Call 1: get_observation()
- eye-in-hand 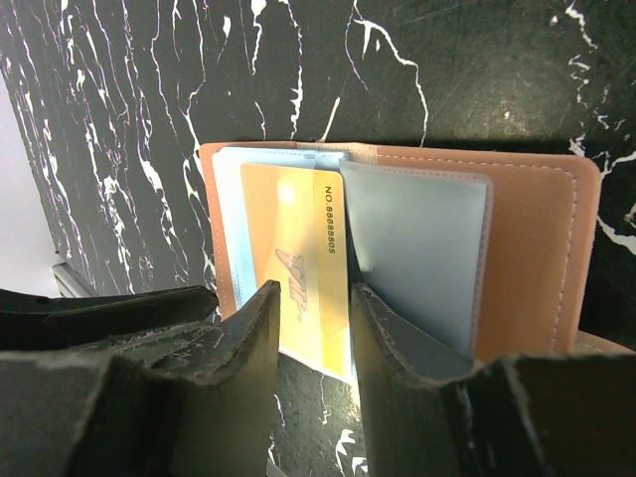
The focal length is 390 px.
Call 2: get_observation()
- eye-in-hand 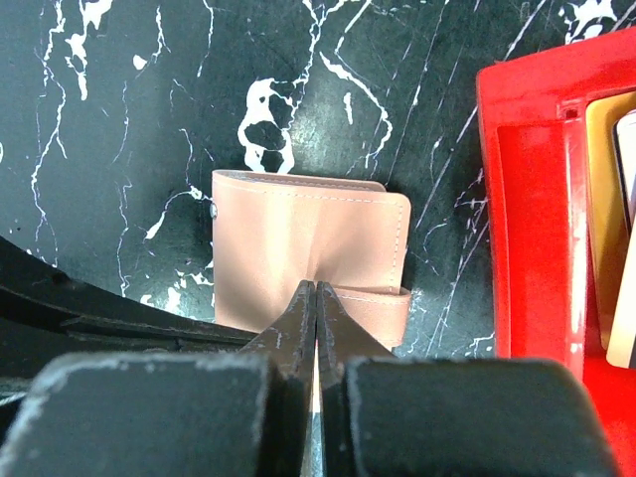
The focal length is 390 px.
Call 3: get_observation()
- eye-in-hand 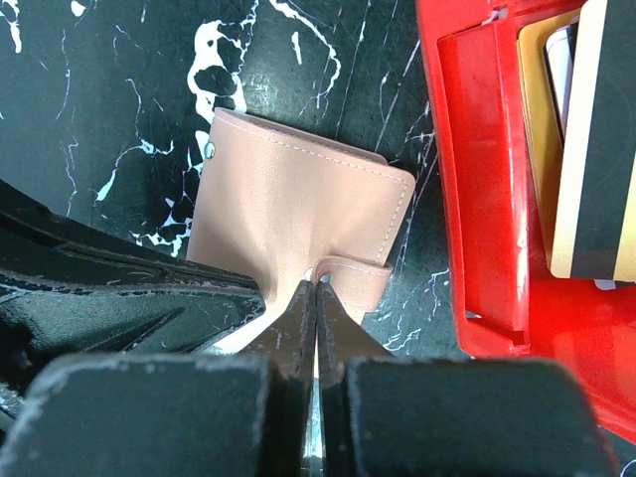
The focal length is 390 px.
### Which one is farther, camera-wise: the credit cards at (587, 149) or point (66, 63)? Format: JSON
{"estimate": "point (66, 63)"}

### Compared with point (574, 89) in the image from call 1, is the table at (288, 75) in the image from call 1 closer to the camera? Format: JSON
{"estimate": false}

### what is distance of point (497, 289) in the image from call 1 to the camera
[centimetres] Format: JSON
{"estimate_cm": 10.5}

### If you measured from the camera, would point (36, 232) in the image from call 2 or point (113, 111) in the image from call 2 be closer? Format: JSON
{"estimate": "point (113, 111) in the image from call 2"}

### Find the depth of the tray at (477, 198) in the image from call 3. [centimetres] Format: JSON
{"estimate_cm": 11.7}

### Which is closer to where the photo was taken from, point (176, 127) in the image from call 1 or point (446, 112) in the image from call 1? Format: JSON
{"estimate": "point (446, 112) in the image from call 1"}

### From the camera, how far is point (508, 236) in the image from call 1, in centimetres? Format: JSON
{"estimate_cm": 9.8}

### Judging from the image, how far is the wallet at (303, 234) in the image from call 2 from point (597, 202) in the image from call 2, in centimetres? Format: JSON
{"estimate_cm": 10.1}

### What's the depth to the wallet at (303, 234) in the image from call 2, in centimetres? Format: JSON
{"estimate_cm": 15.1}

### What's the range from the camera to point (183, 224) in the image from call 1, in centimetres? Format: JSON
{"estimate_cm": 23.8}

